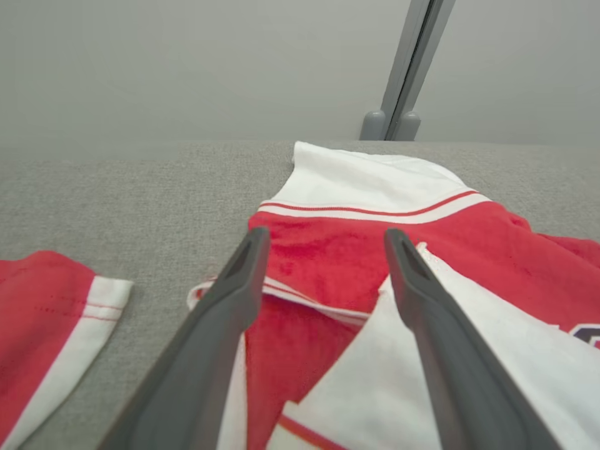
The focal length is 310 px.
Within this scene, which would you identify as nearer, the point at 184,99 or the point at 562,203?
the point at 562,203

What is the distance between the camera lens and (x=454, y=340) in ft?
0.201

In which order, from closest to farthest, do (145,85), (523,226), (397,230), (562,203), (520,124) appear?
(397,230) < (523,226) < (562,203) < (145,85) < (520,124)

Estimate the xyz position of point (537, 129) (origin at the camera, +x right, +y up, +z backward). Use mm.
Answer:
(483, 195, -562)

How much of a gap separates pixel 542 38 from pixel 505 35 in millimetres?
68

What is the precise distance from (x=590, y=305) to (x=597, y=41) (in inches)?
22.41

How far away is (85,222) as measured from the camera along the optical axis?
19.1 centimetres

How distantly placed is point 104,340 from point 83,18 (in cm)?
45.6

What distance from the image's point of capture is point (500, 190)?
22.4 centimetres

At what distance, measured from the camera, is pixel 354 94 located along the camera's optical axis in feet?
1.642

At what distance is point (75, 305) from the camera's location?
135mm

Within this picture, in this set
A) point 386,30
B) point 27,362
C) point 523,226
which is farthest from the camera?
point 386,30

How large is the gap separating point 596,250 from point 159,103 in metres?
0.561

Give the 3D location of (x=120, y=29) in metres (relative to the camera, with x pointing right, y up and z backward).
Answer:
(-0.237, 0.260, -0.416)

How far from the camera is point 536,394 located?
115 millimetres

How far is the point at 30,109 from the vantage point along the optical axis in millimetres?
494

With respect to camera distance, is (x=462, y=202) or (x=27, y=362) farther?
(x=462, y=202)

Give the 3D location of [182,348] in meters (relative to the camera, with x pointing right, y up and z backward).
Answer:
(-0.024, -0.025, -0.066)

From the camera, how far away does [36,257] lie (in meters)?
0.157

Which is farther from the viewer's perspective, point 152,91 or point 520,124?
point 520,124

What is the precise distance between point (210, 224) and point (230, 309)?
0.121 meters

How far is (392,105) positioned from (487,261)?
0.427 metres

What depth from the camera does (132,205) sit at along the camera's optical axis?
0.202 meters
